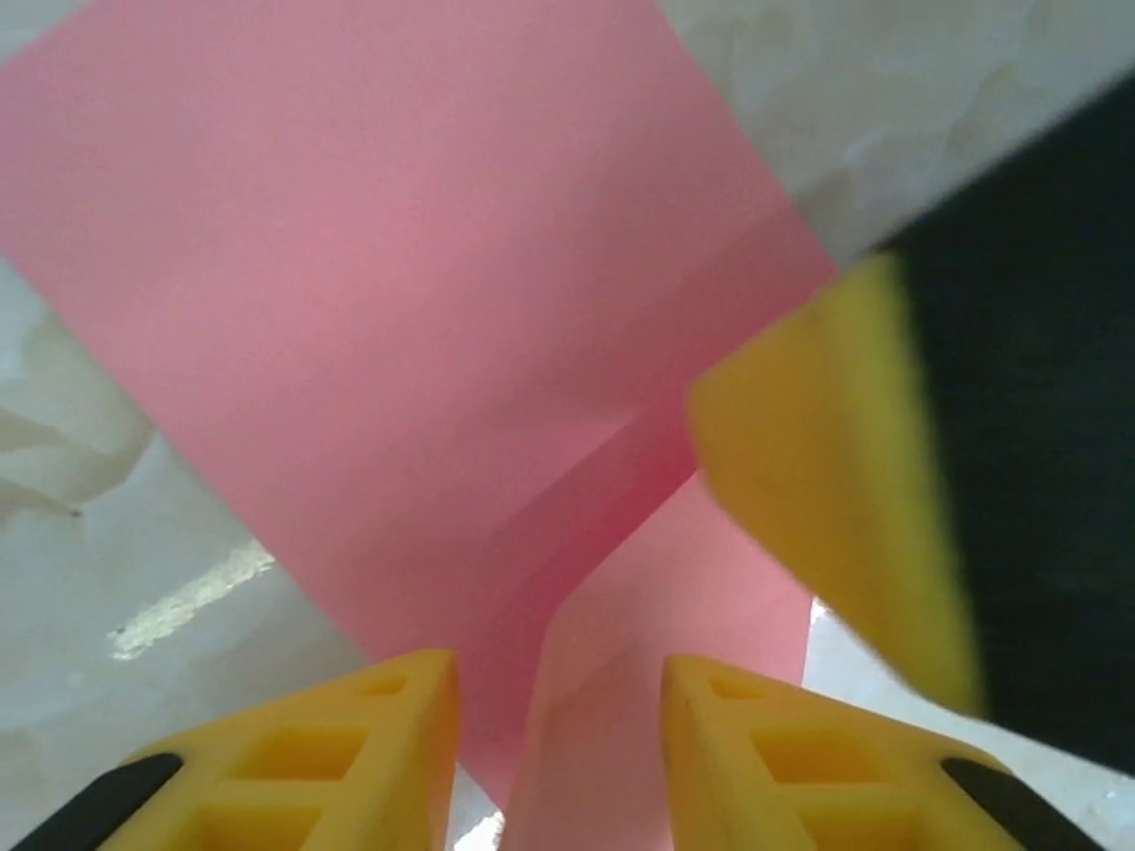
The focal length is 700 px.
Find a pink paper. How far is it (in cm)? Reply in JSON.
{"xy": [412, 261], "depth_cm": 10.7}
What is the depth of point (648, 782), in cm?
11.6
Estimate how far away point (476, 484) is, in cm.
11.0
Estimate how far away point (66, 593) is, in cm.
10.3
